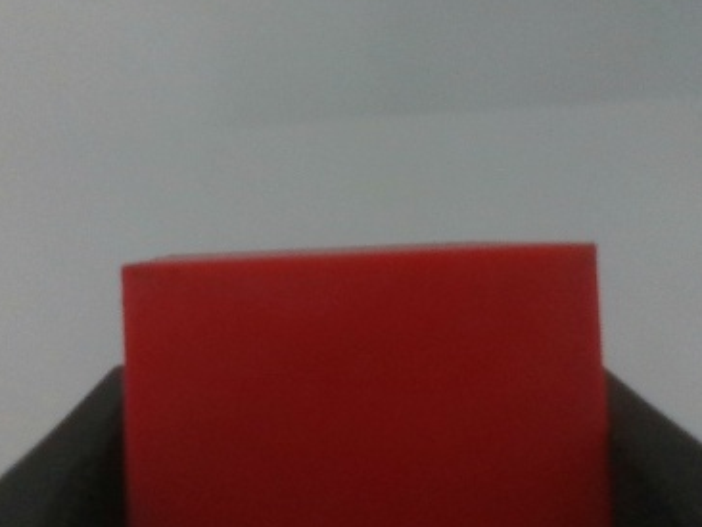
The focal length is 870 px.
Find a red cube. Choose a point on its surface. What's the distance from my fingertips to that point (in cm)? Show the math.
Where the fingertips would meet: at (360, 417), depth ≈ 11.9 cm
Red cube: at (365, 399), depth ≈ 9.8 cm
Forward = object depth − fingertip depth = 9.8 − 11.9 = -2.1 cm
Right of the fingertips ≈ 0.0 cm
Down from the fingertips ≈ -0.7 cm
Distance = √(forward² + right² + down²) = √((-2.1)² + 0.0² + (-0.7)²) = 2.2 cm
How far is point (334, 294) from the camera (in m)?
0.099
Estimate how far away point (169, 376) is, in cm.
9.7
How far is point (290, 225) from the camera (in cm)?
23.8
